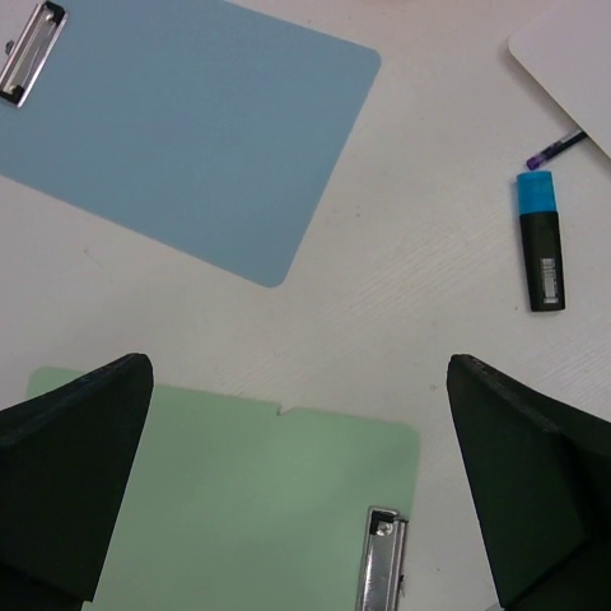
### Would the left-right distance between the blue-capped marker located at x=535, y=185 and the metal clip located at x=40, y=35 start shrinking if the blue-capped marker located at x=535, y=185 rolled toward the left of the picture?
Yes

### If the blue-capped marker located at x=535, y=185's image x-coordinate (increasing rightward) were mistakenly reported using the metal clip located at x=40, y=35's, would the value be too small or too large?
Too small

